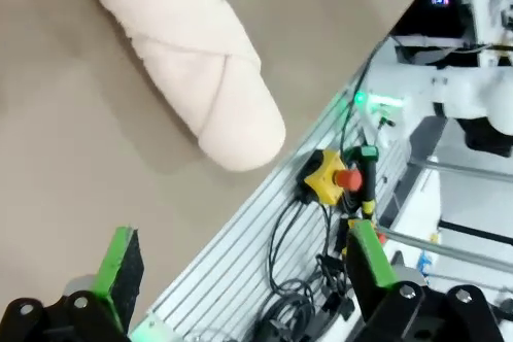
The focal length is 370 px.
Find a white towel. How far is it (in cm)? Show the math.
Pixel: (190, 38)
Edges: (149, 74), (238, 20)
Size in the image = √((238 - 149)² + (74 - 20)²) = 104 px
Physical size ≈ 8.0 cm
Distance = focal length × physical size / size in the image = 370 × 8.0 / 104 = 28.5 cm
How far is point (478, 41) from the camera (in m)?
1.499
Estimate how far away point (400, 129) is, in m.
0.822
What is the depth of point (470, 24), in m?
1.755
